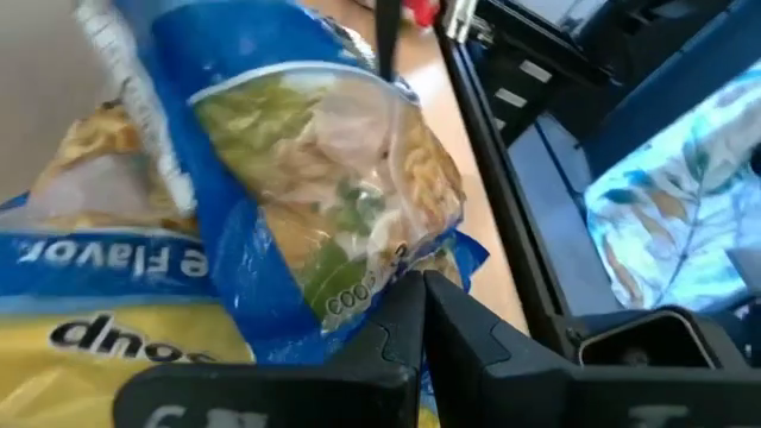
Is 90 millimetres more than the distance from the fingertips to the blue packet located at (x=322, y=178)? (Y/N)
Y
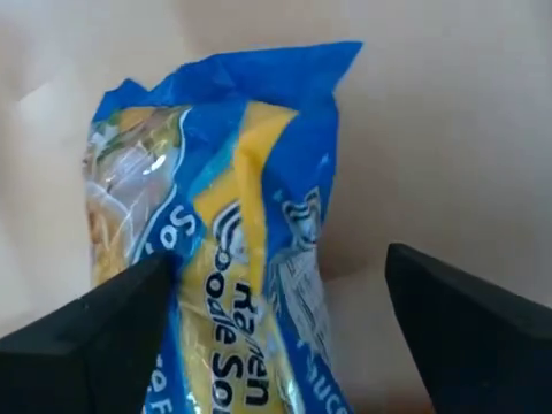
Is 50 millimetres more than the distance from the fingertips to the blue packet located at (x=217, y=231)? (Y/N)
Y
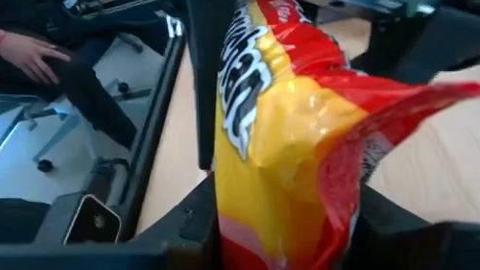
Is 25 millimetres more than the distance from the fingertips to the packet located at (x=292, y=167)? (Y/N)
N
